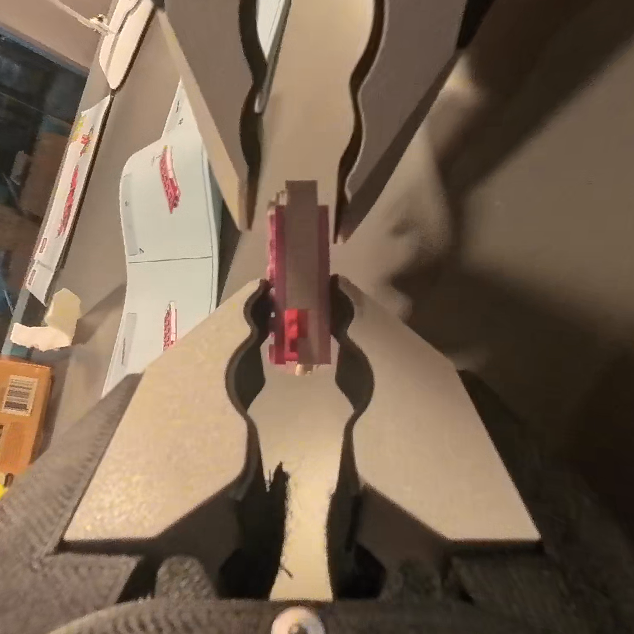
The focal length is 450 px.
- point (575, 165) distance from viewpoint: 12.0 cm
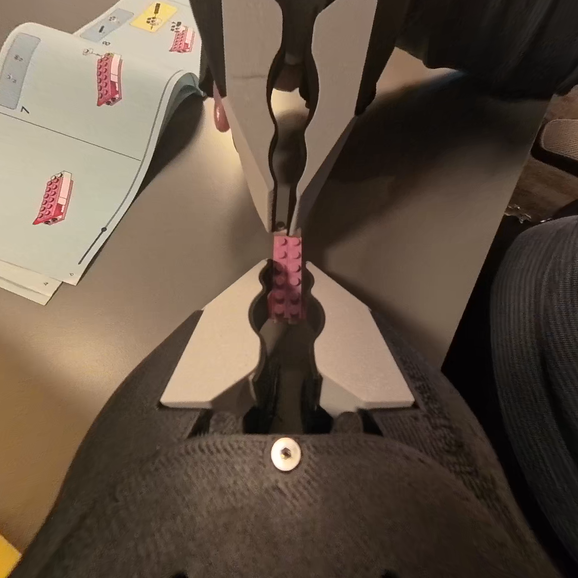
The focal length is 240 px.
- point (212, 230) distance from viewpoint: 16.4 cm
